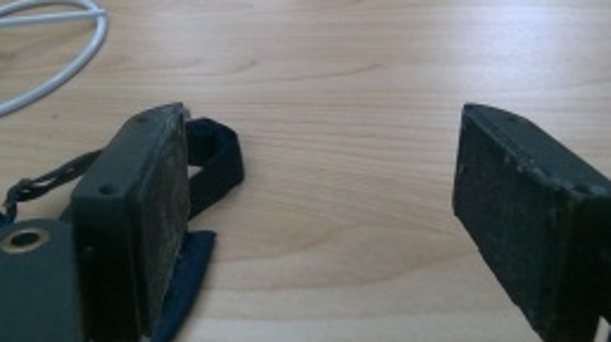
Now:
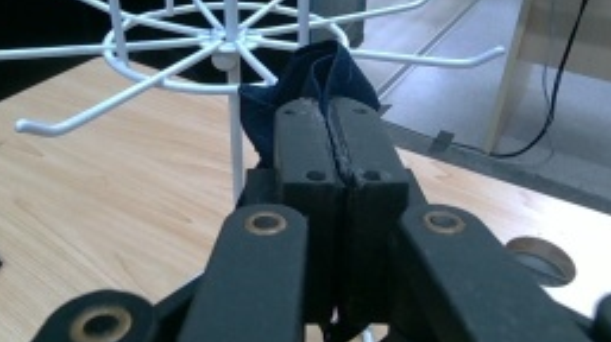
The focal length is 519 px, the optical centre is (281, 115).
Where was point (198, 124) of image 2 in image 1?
out of view
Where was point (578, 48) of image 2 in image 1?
out of view
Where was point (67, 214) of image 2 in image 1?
out of view
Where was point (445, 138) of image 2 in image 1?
out of view
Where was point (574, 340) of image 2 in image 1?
on the gripper
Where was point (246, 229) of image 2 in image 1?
on the gripper
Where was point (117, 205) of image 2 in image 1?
out of view
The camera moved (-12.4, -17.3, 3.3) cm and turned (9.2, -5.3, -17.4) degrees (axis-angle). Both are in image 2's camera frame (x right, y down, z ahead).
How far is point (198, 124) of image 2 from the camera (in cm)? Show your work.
In image 1: out of view, so can't triangulate
Estimated depth ≈ 53.7 cm
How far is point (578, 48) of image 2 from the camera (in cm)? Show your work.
In image 1: out of view, so can't triangulate
Estimated depth ≈ 133.8 cm
